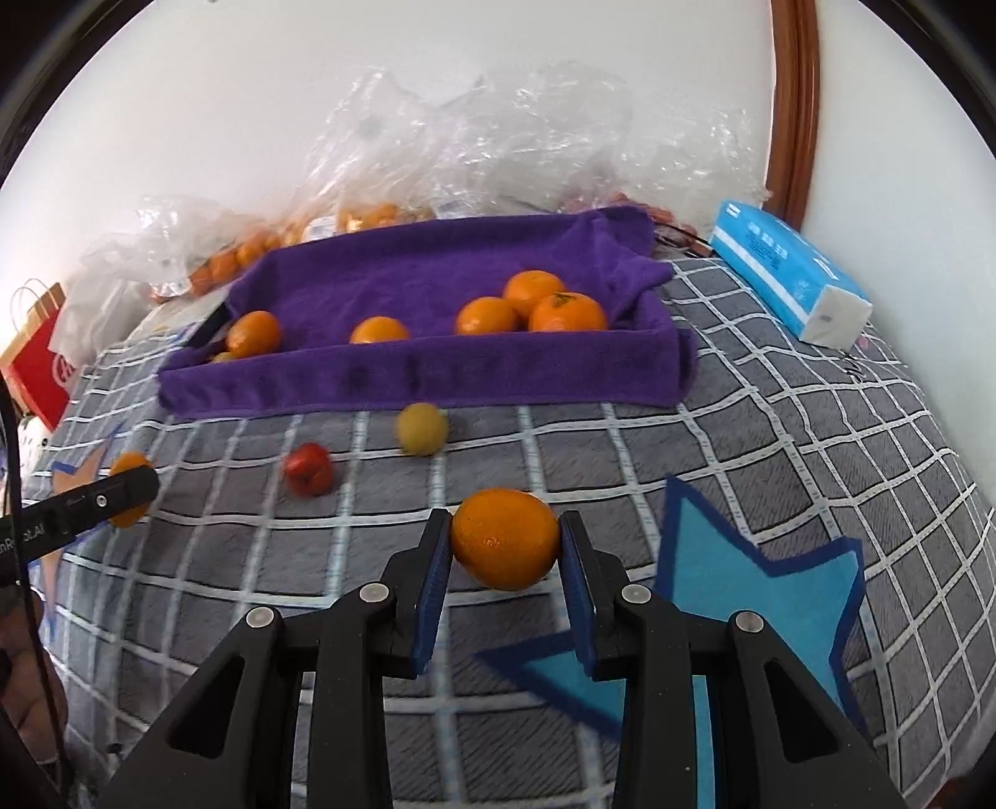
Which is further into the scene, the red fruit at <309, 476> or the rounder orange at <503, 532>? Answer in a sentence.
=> The red fruit is the more distant one.
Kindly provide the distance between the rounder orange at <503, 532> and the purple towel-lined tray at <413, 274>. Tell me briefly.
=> Looks like 26.7 cm.
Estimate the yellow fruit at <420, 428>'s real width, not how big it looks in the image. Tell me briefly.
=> Around 2.4 cm, I'd say.
